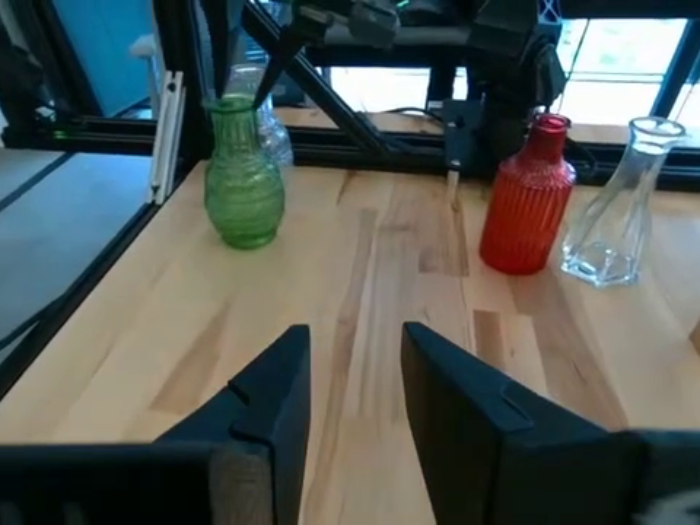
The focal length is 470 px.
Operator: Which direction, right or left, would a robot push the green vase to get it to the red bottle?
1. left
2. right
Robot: 2
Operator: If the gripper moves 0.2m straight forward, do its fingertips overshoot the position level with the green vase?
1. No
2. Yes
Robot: 1
